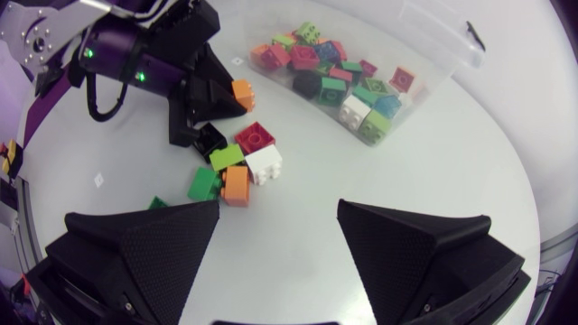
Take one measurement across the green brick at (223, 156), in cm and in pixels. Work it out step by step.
True span ≈ 3.1 cm
Endpoints: (211, 162), (240, 150)
Span in pixels = √((240 - 211)² + (162 - 150)²) = 31 px
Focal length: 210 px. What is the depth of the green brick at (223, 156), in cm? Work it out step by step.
Distance = focal length × true span / span in pixels = 210 × 3.1 / 31 = 21.0 cm
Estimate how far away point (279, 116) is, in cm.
25.9
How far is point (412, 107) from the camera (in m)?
0.16
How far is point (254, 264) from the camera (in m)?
0.17
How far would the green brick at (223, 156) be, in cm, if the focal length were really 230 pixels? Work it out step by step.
Distance = focal length × true span / span in pixels = 230 × 3.1 / 31 = 23.0 cm
